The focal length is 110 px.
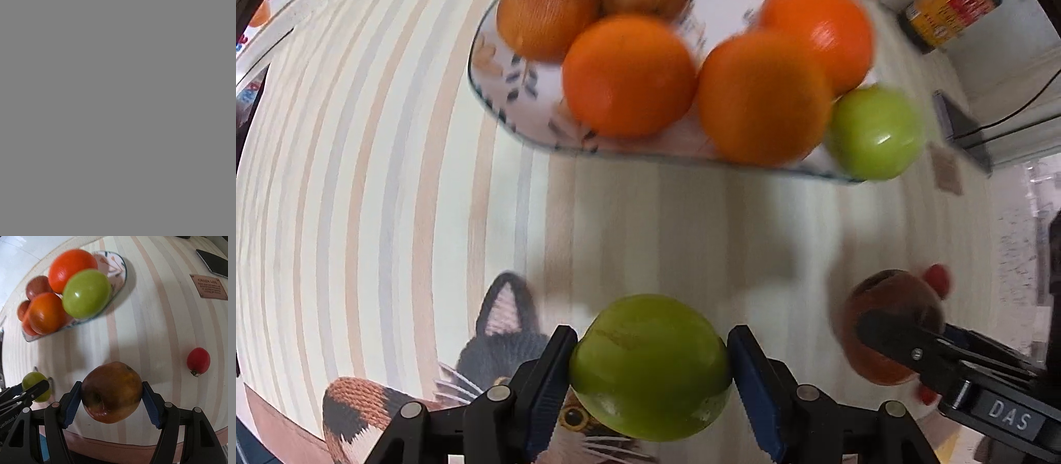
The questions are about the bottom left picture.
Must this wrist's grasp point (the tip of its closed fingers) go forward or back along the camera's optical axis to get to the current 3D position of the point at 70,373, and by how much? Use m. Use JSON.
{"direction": "forward", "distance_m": 0.043}

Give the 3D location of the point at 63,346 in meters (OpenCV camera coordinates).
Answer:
(-0.090, -0.007, 0.178)

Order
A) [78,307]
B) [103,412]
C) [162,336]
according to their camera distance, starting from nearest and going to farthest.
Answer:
1. [103,412]
2. [78,307]
3. [162,336]

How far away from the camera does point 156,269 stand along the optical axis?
5.18 inches

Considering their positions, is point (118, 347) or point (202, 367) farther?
point (118, 347)

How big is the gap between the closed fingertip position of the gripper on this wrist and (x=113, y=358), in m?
0.037

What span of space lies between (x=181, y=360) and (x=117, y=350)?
0.086m

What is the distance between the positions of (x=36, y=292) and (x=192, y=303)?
266mm

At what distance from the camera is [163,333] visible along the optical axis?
0.418 feet

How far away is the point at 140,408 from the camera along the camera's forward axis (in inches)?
5.15

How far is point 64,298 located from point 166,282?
5.63 inches

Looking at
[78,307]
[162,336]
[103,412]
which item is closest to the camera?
[103,412]

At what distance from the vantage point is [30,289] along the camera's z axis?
0.141 meters

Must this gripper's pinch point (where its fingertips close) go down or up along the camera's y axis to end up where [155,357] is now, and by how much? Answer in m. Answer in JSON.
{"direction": "up", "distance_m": 0.034}

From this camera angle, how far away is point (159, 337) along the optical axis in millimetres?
129

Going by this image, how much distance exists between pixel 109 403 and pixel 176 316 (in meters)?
0.130

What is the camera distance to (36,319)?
11.3 cm

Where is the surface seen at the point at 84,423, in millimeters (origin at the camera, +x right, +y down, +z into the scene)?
(-52, 132, 158)

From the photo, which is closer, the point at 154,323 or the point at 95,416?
the point at 95,416

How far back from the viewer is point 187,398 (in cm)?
11.1

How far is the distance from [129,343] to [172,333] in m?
0.059

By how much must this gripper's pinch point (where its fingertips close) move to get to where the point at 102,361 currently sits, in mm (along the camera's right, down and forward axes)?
(-14, -27, 25)

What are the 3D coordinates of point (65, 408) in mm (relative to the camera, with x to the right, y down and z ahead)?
(-34, 41, 64)

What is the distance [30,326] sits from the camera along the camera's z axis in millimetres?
143

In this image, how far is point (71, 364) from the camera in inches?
6.68

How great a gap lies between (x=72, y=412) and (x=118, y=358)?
91mm
